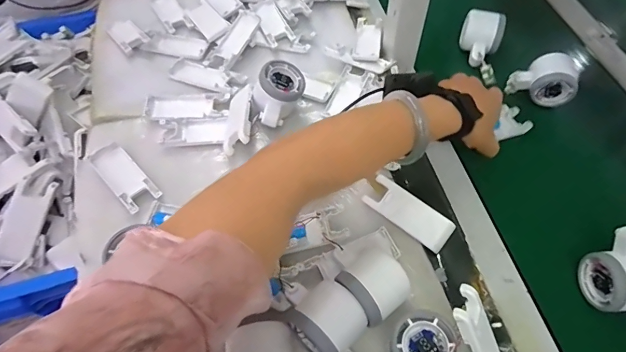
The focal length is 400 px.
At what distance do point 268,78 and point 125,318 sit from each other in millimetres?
356

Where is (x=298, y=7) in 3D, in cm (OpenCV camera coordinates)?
(-2.0, -26.3, 62.9)

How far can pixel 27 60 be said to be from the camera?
1.846 ft

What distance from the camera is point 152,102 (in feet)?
1.764

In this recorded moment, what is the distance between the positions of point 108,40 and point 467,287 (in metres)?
0.587

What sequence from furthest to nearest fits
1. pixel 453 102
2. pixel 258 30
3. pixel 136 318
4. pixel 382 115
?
pixel 258 30 > pixel 453 102 > pixel 382 115 > pixel 136 318

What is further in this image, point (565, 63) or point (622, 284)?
point (565, 63)

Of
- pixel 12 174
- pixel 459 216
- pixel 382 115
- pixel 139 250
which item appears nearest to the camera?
pixel 139 250

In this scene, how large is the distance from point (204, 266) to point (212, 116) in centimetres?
34.1

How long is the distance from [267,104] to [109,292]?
0.328 meters

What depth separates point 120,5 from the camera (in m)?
0.661

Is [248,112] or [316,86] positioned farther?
[316,86]

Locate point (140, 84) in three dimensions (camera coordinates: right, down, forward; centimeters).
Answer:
(-23.6, -12.6, 56.7)

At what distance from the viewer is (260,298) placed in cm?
25.7

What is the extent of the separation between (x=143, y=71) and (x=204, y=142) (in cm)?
15.7

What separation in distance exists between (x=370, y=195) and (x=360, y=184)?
0.018 m

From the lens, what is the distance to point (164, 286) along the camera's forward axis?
0.212 metres

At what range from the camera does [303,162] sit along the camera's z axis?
0.319 metres

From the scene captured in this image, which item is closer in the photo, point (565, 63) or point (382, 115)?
point (382, 115)

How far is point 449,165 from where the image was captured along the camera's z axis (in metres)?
0.490

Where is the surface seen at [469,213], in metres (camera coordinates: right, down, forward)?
(0.186, 0.044, 0.462)

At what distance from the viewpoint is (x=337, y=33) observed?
618mm

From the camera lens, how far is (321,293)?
14.29 inches
